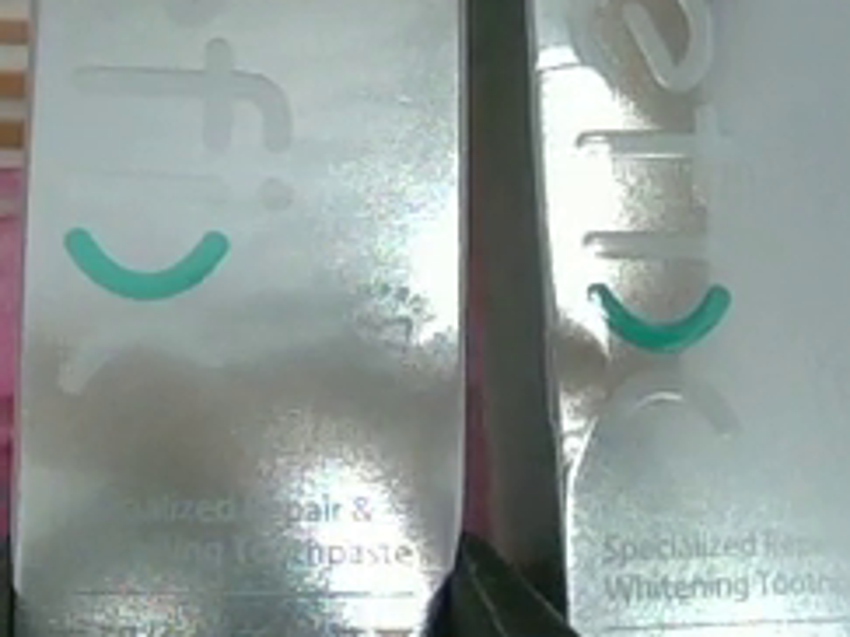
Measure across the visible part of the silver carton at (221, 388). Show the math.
Actual size ≈ 4.2 cm
Edge pixels: (22, 388), (463, 388)
Size in pixels = 463 − 22 = 441 px
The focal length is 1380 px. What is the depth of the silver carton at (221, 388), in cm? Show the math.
Depth = focal length × actual size ÷ size in pixels = 1380 × 4.2 ÷ 441 = 13.1 cm
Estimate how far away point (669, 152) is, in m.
0.14
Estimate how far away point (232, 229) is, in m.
0.13
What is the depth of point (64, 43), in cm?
13.0
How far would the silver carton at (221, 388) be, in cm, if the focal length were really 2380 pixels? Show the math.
Depth = focal length × actual size ÷ size in pixels = 2380 × 4.2 ÷ 441 = 22.7 cm
